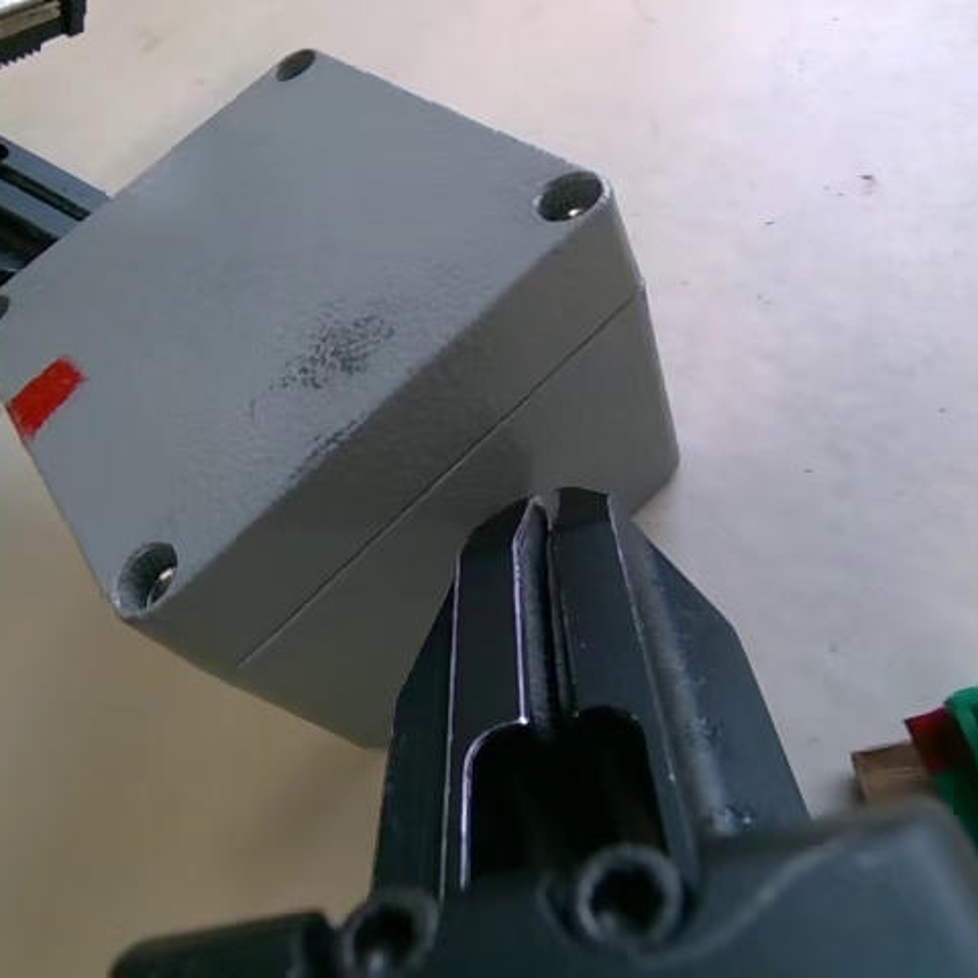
What does the grey box measure across, in millimeters? Tell me briefly.
Roughly 68 mm.

Tell me the distance from the camera to the grey box. I need it in millimeters. Tell me briefly.
Maybe 91 mm.

